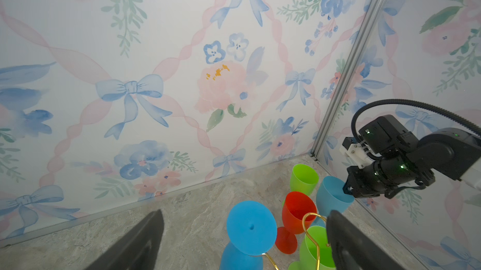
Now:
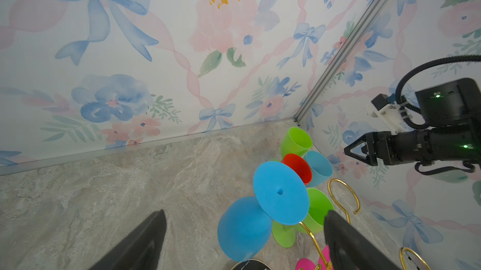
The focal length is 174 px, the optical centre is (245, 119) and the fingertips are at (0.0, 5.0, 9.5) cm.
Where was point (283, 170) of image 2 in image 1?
[255, 208]
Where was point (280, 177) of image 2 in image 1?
[252, 214]
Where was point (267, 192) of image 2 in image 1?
[239, 229]
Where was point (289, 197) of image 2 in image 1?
[259, 231]
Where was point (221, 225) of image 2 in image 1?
[221, 266]
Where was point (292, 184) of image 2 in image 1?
[262, 219]
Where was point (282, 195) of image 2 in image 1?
[253, 229]
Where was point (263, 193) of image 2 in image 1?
[234, 228]
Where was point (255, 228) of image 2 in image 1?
[241, 266]
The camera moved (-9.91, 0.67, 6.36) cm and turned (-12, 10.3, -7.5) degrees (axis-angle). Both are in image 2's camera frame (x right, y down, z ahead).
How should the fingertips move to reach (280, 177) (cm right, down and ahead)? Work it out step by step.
Match in image 1: (252, 214)
Lens distortion: small
With the camera's turn undone = (252, 214) rotated by (12, -10.3, 7.5) degrees = (212, 170)
Disparity in x = 212 - 280 = -68 px
Pixels from centre = 212 - 245 = -33 px
Depth = (focal length * move right - pixels from centre * move ahead) / disparity = (174 * (-9.91) - (-33) * 6.36) / (-68) = (-1724.34 - (-209.88)) / (-68) = -1514.46 / (-68) = 22.3 cm
Right of the camera ~ 4.5 cm
Down from the camera ~ 7.0 cm
From the fingertips = (right, down, depth) - fingertips = (4.5, 7.0, 22.3) - (0.0, 5.0, 9.5) = (4.5, 2.0, 12.8) cm
If I closed now, would that point be between the fingertips? no
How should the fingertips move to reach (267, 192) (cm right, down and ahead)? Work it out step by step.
Match in image 1: (239, 229)
Lens distortion: small
With the camera's turn undone = (239, 229) rotated by (12, -10.3, 7.5) degrees = (198, 182)
Disparity in x = 198 - 267 = -69 px
Pixels from centre = 198 - 245 = -47 px
Depth = (focal length * move right - pixels from centre * move ahead) / disparity = (174 * (-9.91) - (-47) * 6.36) / (-69) = (-1724.34 - (-298.92)) / (-69) = -1425.42 / (-69) = 20.7 cm
Right of the camera ~ 2.6 cm
Down from the camera ~ 8.1 cm
From the fingertips = (right, down, depth) - fingertips = (2.6, 8.1, 20.7) - (0.0, 5.0, 9.5) = (2.6, 3.1, 11.2) cm
If I closed now, would that point be between the fingertips? no
